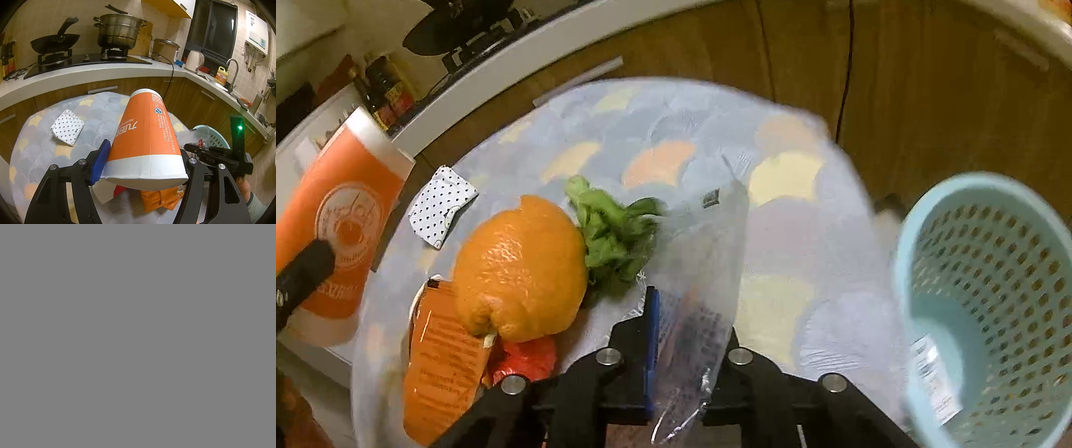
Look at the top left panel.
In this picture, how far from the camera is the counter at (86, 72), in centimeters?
About 33.3 centimeters.

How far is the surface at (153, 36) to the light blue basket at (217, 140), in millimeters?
About 1266 millimeters.

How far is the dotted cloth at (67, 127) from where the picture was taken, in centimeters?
About 21.2 centimeters.

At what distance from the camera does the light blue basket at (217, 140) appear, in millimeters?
About 462 millimeters.

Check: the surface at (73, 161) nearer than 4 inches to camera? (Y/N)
N.

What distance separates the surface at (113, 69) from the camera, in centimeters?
About 40.4 centimeters.

